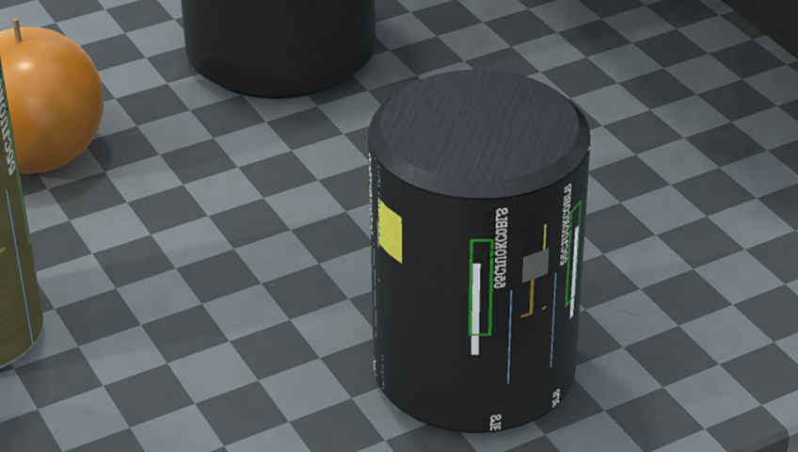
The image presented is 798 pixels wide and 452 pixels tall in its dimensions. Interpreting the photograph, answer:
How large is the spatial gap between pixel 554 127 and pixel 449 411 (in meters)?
0.108

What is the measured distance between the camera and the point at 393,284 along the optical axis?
2.044 ft

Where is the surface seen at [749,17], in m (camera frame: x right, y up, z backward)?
(0.165, 0.098, -0.868)

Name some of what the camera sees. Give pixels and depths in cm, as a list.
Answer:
- can [477, 248]: 59.6 cm

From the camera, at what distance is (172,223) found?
75.1 centimetres

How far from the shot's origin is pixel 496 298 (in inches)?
23.97

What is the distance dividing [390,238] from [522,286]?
47 millimetres

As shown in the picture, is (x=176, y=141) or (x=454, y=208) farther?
(x=176, y=141)

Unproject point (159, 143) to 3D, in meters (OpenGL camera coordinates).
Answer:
(-0.104, 0.036, -0.797)

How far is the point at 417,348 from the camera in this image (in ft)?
2.068

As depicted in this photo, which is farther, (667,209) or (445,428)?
(667,209)

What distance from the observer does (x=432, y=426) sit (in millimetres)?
648

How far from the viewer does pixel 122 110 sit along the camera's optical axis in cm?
81.8

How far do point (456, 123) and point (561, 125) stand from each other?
1.36 inches

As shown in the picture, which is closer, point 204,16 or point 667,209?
point 667,209

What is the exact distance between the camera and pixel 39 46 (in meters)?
0.753

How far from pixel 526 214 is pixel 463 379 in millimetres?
72

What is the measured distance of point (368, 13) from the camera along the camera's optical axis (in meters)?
0.824
